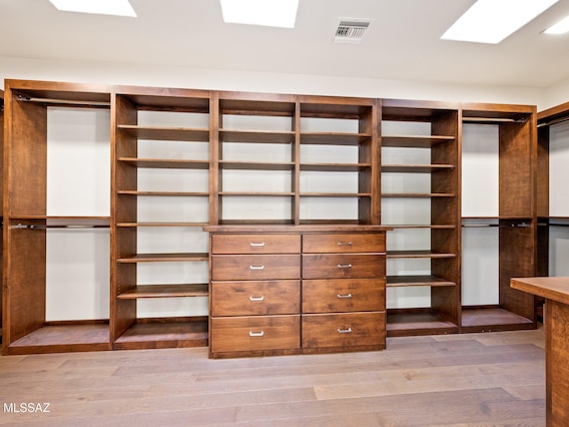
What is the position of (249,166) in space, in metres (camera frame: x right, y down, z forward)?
(-0.33, -0.45, 2.91)

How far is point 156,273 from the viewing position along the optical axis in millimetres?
2969

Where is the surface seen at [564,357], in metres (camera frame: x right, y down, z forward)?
(1.04, 0.53, 1.13)

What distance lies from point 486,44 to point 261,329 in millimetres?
2961

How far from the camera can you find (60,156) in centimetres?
286

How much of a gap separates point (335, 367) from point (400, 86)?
2.79m

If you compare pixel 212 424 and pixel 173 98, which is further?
pixel 173 98

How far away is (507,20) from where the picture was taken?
2.23 meters

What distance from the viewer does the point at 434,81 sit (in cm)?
326

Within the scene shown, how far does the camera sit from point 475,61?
9.28 feet

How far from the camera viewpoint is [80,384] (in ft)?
6.67

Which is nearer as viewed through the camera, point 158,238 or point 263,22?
point 263,22

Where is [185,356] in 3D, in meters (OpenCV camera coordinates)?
(-0.79, 1.14, 2.44)

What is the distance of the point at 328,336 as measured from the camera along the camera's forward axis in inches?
96.3

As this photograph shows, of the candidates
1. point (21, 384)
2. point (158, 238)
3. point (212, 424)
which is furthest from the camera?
point (158, 238)

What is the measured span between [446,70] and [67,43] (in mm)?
3441

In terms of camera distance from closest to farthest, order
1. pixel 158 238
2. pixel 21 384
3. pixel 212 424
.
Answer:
pixel 212 424, pixel 21 384, pixel 158 238

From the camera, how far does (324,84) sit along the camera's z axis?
312 centimetres

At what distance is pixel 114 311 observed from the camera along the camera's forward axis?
2514 millimetres

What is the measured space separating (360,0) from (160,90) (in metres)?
1.66

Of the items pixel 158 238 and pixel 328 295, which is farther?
pixel 158 238

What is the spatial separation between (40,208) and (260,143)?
2109 millimetres

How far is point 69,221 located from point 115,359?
1374mm
